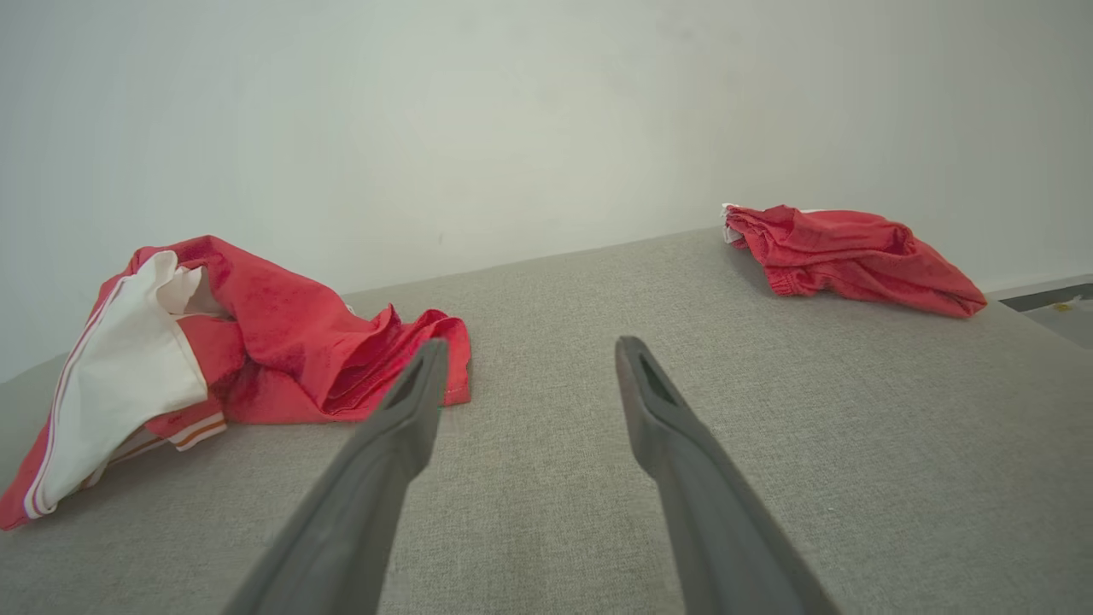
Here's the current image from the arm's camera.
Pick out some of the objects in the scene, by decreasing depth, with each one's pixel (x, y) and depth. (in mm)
1. folded red cloth: [852, 254], 287 mm
2. red and white jacket: [195, 338], 271 mm

